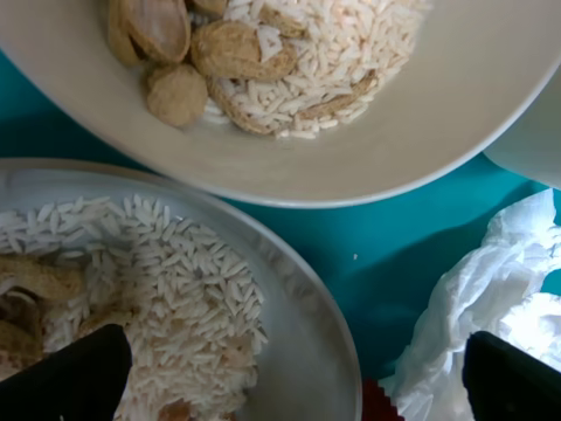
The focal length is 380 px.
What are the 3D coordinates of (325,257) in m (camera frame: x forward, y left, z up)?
(0.129, -0.015, -0.016)

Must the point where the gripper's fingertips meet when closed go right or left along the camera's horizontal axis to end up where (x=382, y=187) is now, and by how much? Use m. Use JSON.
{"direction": "right", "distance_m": 0.017}

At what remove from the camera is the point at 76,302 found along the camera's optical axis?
10.3 centimetres

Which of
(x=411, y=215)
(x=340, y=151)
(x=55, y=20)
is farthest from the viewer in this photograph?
(x=411, y=215)

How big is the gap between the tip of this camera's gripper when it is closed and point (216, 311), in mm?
29

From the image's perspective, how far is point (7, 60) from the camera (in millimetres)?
93

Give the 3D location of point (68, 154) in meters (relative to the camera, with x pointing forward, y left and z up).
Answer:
(0.100, 0.055, 0.014)

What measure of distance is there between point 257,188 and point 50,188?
5.9 cm

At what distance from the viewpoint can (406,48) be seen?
106mm

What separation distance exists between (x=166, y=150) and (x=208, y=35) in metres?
0.03

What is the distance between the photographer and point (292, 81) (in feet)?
0.31

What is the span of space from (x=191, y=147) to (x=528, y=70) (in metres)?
0.07

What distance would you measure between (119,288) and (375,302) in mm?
87

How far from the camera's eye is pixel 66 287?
9.9 cm

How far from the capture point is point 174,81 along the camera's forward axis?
0.08 m

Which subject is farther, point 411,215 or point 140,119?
point 411,215

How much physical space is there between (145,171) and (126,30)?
37mm

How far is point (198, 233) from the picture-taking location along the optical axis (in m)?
0.11

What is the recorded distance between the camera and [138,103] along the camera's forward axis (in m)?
0.08

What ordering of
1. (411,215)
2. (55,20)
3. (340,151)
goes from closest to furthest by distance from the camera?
(55,20) → (340,151) → (411,215)

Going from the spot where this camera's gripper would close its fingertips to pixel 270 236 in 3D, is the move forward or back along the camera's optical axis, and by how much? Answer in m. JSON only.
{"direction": "forward", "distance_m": 0.018}

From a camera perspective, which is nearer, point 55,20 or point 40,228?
point 55,20

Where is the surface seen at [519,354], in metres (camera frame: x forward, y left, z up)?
(0.076, -0.049, -0.030)

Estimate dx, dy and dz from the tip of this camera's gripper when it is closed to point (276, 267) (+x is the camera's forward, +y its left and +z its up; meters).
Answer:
(0.020, 0.005, 0.017)

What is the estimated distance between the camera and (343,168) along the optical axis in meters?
0.08

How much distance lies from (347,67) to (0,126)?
88 mm
